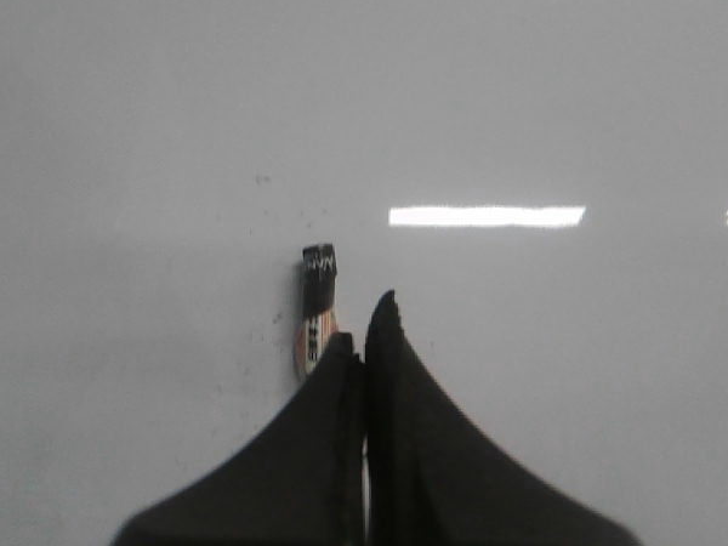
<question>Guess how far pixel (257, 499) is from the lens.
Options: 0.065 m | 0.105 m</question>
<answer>0.065 m</answer>
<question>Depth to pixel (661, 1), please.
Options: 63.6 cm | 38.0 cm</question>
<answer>38.0 cm</answer>
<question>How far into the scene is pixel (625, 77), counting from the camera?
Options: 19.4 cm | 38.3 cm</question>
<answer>38.3 cm</answer>
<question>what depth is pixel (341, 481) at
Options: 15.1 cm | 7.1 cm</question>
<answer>7.1 cm</answer>
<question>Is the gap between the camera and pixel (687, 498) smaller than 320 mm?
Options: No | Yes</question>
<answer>No</answer>
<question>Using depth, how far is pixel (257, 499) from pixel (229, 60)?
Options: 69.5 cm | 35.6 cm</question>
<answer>35.6 cm</answer>
